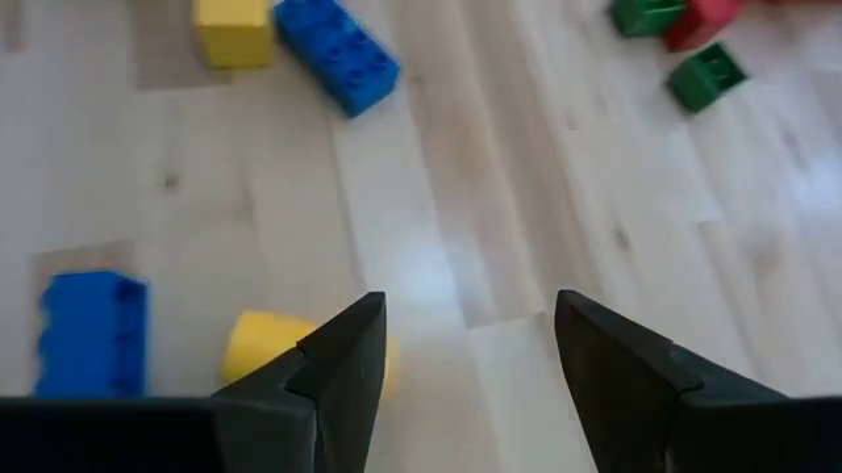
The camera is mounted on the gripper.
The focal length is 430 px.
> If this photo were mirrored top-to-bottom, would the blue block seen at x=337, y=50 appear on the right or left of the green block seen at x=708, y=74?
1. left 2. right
1.
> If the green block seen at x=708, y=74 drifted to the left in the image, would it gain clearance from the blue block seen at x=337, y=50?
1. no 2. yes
1.
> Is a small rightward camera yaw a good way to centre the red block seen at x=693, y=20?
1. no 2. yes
2.
